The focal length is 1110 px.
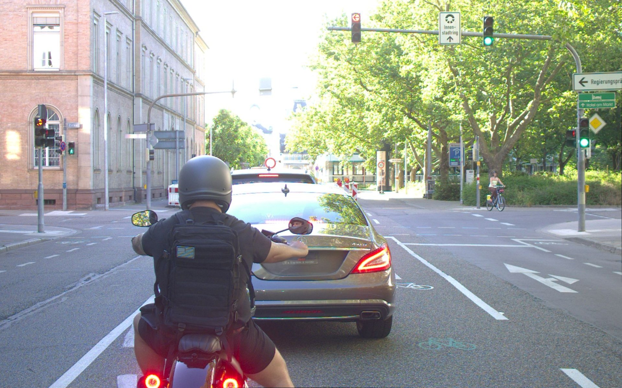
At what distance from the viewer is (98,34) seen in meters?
48.2

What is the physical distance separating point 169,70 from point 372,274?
61868 millimetres

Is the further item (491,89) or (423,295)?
(491,89)

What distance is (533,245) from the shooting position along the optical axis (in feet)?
82.1

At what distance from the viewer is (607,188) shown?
52.3 m

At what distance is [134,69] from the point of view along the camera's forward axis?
5780 centimetres

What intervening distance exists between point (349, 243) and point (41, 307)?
215 inches

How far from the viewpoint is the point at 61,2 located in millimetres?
48310

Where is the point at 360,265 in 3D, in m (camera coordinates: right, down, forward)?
(0.43, 0.62, 9.22)

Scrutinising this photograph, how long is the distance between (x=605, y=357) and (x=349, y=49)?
214ft

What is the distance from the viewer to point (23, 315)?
12.6 metres

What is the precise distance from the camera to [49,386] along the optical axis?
8.13 meters

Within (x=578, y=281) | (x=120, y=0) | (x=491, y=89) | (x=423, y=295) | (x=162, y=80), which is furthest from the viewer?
(x=162, y=80)

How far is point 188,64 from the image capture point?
79.6m

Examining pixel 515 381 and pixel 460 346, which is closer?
pixel 515 381

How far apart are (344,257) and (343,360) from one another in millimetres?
844

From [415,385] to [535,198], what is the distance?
151 feet

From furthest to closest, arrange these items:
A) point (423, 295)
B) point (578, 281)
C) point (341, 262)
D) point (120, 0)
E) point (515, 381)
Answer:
point (120, 0)
point (578, 281)
point (423, 295)
point (341, 262)
point (515, 381)

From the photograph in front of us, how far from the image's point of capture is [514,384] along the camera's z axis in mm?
8193

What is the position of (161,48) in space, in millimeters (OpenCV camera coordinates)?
(-8704, -8343, 65668)

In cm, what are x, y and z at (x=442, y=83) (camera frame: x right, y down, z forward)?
(699, -558, 5818)

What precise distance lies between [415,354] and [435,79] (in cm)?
4883

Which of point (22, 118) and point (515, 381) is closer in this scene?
point (515, 381)
